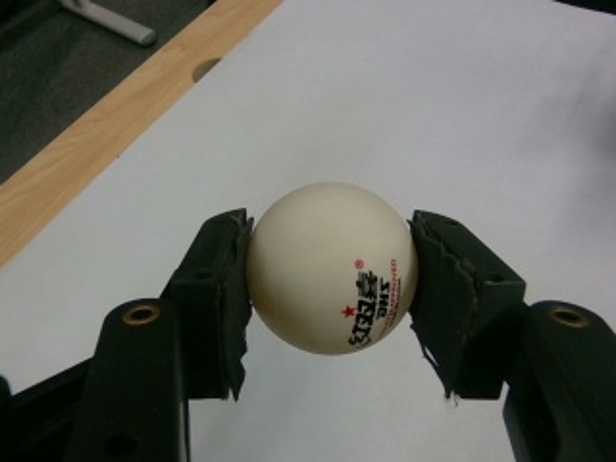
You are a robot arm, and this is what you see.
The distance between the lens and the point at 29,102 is 1.35 meters.
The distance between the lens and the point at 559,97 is 0.39 meters.
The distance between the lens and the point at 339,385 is 0.27 meters.
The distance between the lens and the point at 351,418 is 0.26 meters.
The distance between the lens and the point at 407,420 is 0.26 meters.
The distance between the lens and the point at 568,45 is 0.43 meters.
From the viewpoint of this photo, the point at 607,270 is 0.30 meters away.
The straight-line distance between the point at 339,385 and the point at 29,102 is 1.54 meters.
